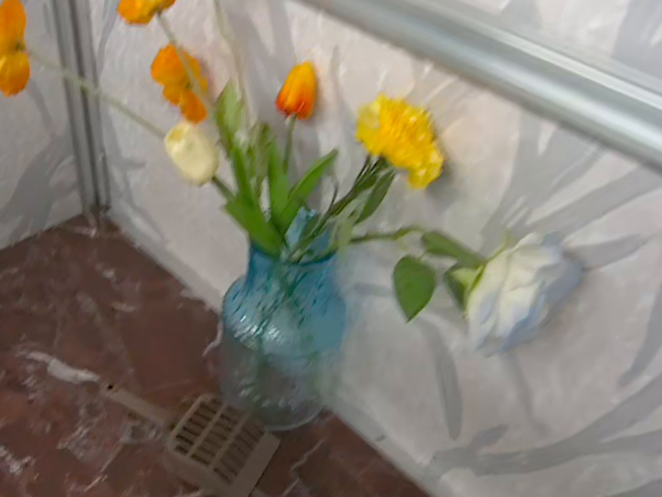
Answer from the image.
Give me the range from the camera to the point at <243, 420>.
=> I'd say 607 millimetres.
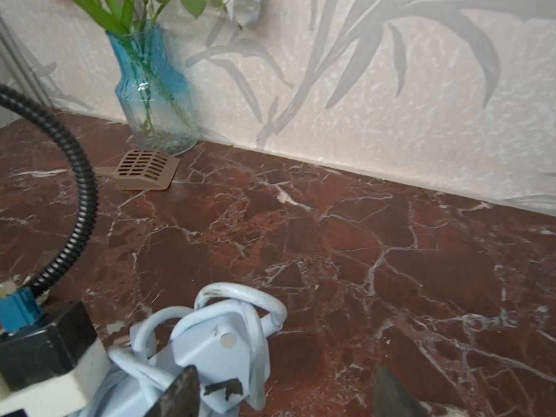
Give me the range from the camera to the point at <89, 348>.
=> I'd say 153 millimetres.
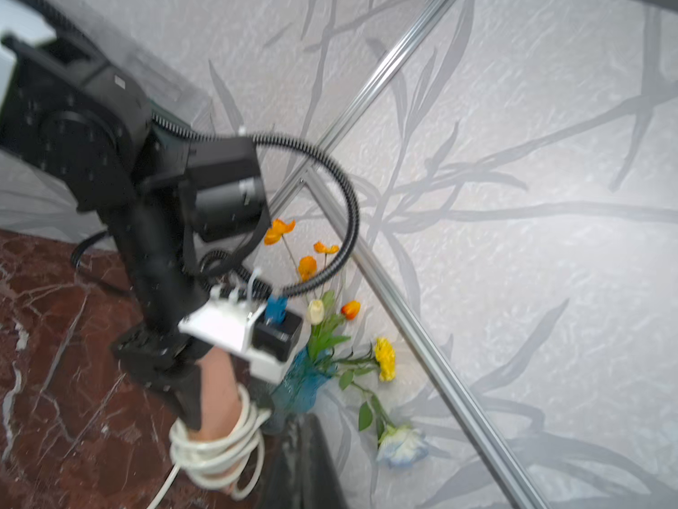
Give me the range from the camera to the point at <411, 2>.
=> I'd say 670 millimetres.
